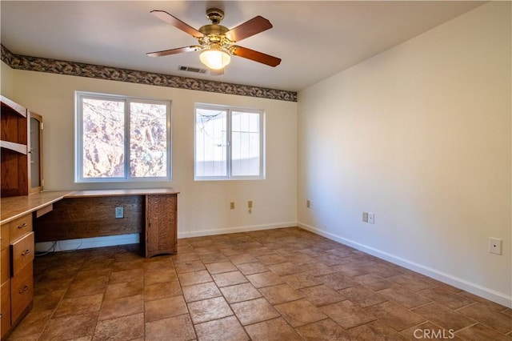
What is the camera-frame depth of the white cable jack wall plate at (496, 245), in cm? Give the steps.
Edge pixels: (495, 238), (495, 254)
Real size across the view ≈ 13.1 cm
Size in the image = 254 - 238 = 16 px
Focal length ≈ 270 px
Distance = focal length * real size / size in the image = 270 * 13.1 / 16 = 221.1 cm
